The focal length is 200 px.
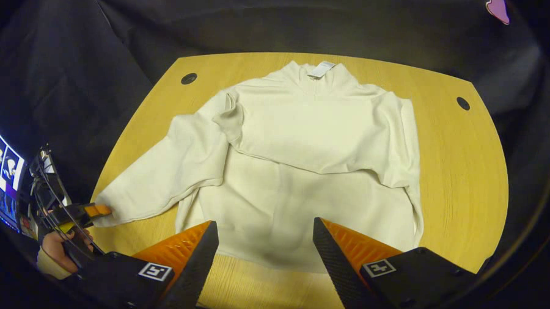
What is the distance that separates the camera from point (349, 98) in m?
0.41

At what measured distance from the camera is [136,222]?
315 mm

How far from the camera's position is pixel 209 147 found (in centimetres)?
36.6

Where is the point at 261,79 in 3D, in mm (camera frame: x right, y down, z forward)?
(-35, -223, 476)

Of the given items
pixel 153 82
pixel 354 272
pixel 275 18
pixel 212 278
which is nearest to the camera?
pixel 354 272

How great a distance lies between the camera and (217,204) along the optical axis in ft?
1.03

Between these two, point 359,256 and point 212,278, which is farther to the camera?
point 212,278

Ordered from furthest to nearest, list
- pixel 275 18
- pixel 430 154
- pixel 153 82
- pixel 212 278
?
pixel 153 82
pixel 275 18
pixel 430 154
pixel 212 278

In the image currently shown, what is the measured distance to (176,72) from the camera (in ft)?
1.89

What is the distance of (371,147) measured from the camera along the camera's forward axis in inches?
12.73

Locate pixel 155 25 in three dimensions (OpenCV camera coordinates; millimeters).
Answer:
(-437, -522, 464)

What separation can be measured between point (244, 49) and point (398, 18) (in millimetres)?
510

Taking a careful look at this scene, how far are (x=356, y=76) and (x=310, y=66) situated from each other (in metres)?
0.13

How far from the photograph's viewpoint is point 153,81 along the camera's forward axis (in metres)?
0.76

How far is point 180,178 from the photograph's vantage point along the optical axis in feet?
1.10

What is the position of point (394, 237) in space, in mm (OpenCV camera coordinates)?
(200, 164, 257)

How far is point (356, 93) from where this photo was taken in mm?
415

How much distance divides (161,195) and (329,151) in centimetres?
34.0

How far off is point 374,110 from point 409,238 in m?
0.30

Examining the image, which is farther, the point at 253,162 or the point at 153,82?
the point at 153,82

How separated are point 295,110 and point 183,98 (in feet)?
1.07

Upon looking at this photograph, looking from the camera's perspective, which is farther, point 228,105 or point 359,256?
point 228,105

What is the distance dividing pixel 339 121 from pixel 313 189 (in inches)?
6.74
